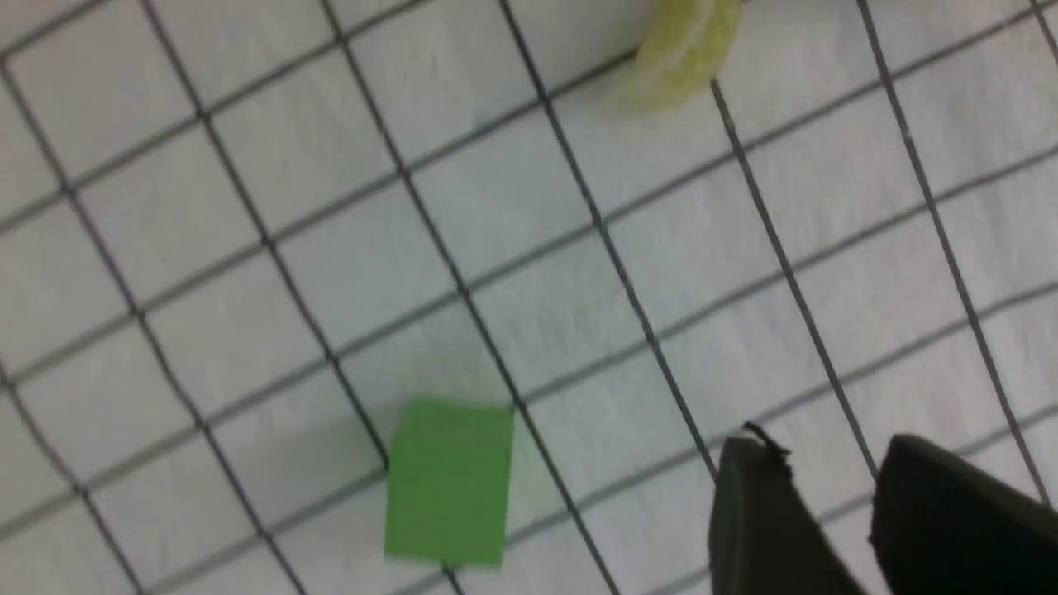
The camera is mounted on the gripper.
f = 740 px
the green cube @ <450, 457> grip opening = 3.2 cm
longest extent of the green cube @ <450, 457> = 4.6 cm
